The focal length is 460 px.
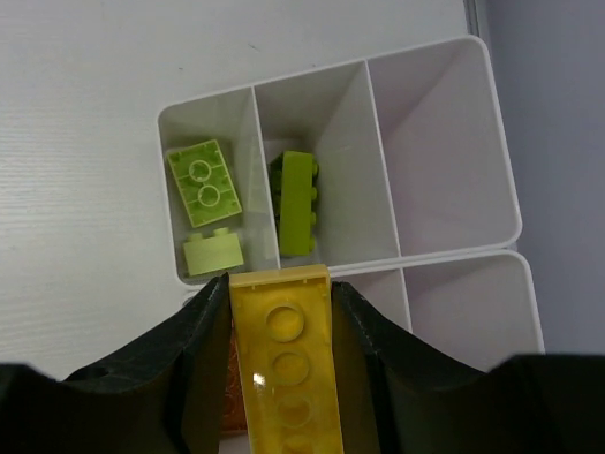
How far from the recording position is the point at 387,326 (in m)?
0.102

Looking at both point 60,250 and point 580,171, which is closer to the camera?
point 60,250

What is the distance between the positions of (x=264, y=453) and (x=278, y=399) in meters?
0.019

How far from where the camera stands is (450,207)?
0.776 feet

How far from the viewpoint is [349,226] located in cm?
24.9

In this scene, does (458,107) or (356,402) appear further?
(458,107)

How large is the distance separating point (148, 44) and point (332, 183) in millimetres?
156

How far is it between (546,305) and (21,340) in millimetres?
375

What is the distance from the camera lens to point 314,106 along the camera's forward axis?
25.5cm

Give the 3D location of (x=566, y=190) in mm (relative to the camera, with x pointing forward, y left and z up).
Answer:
(346, -197, 27)

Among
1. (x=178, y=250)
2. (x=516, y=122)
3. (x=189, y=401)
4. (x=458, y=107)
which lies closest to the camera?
(x=189, y=401)

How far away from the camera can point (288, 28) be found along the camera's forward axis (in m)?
0.324

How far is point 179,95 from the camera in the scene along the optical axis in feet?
0.974

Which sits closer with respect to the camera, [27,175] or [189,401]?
[189,401]

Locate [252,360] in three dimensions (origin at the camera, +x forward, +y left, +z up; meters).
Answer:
(0.141, 0.016, -0.042)

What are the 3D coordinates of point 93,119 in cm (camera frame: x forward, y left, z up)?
(28.0, 13.2, 6.8)

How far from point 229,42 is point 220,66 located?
0.064 ft

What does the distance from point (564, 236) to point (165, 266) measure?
11.52 inches

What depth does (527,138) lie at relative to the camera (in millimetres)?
375

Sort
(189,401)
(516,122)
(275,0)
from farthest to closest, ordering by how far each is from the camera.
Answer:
(516,122)
(275,0)
(189,401)

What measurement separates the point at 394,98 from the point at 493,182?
3.01 inches

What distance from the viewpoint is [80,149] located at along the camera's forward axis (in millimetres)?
276

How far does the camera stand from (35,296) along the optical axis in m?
0.259
